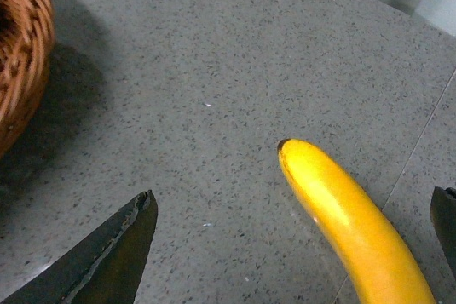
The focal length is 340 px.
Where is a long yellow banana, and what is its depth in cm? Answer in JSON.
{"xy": [393, 289], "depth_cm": 17.6}
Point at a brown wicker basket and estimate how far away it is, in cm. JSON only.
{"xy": [8, 111], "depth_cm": 19.6}
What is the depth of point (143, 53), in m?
0.304
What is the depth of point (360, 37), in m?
0.317
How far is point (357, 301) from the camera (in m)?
0.209
